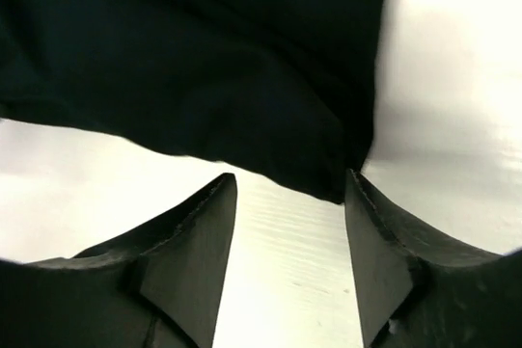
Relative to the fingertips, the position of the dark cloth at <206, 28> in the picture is higher.
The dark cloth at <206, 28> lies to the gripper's left.
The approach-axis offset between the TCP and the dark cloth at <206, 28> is 6.4 cm.
